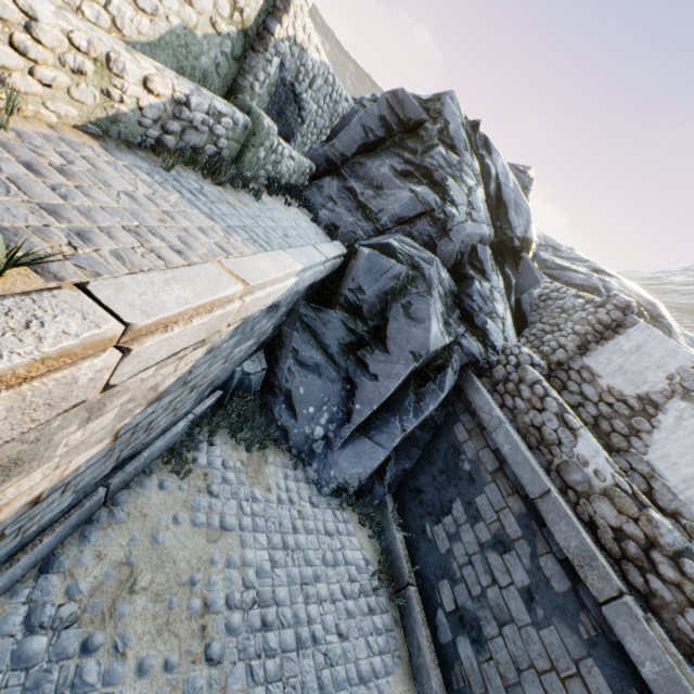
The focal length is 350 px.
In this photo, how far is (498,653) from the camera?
195 inches

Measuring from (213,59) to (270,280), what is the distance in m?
4.34

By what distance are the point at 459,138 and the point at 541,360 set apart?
6064 millimetres

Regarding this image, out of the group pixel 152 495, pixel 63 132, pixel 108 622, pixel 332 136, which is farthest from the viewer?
pixel 332 136

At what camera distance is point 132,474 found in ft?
15.3

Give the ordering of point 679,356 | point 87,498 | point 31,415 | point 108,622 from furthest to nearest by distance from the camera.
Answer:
1. point 679,356
2. point 87,498
3. point 108,622
4. point 31,415

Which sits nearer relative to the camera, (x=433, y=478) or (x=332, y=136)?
(x=433, y=478)

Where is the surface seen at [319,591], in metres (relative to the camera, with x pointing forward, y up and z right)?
(5.35, -3.77, -0.43)

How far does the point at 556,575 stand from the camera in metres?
5.03

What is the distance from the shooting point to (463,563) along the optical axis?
5926 mm

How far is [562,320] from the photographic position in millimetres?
8484

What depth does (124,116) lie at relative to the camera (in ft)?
13.1

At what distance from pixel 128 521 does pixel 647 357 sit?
881cm

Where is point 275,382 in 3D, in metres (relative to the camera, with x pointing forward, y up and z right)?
(7.38, -0.75, -1.51)

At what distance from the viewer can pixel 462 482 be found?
6.77m

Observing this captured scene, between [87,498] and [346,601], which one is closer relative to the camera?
[87,498]

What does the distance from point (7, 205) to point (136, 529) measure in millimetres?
3878

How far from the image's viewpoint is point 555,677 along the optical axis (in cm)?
445

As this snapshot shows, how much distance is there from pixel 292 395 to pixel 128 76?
523 centimetres

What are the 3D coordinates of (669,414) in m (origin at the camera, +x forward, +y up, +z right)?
(5.80, -1.13, 5.39)

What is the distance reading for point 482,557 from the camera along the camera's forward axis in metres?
5.79

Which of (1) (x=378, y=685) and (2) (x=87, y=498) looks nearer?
(2) (x=87, y=498)

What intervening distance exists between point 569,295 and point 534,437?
14.9ft
